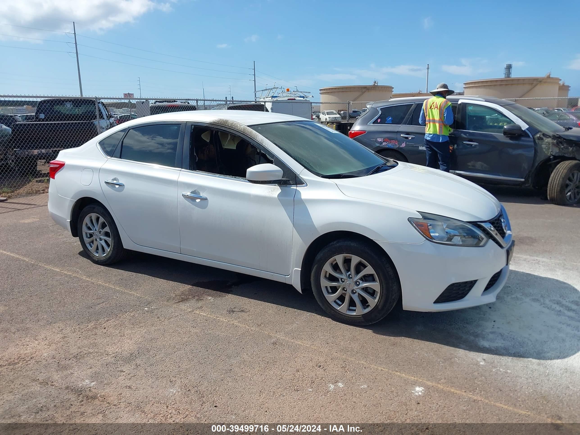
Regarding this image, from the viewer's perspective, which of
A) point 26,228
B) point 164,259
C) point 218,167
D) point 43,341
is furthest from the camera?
point 26,228

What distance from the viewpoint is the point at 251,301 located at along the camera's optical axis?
434 centimetres

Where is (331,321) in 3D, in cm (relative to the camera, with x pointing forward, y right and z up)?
(390, 34, -87)

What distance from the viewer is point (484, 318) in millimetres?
3883

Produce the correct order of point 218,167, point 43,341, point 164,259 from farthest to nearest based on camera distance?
point 164,259, point 218,167, point 43,341

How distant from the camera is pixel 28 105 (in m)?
11.7

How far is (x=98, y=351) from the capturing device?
3.53 m

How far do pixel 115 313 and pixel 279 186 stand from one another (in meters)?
1.84

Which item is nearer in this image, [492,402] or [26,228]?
[492,402]

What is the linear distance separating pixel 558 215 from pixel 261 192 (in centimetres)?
527

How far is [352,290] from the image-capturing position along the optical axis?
146 inches

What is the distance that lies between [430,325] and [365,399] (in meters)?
1.18

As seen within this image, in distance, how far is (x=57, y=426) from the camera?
271 centimetres

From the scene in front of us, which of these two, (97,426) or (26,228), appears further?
(26,228)

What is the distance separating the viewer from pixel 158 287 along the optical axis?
4719 mm

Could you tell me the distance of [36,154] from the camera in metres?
11.0

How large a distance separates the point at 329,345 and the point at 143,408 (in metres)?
1.37

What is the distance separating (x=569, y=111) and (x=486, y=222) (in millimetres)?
15290

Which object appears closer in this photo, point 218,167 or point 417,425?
point 417,425

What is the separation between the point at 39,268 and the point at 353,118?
14.2m

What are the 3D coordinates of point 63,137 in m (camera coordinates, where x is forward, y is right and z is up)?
(11.48, -5.54, 1.95)

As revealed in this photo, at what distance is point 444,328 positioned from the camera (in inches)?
148

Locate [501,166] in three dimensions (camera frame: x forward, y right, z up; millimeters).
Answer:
(7910, 3559, 851)
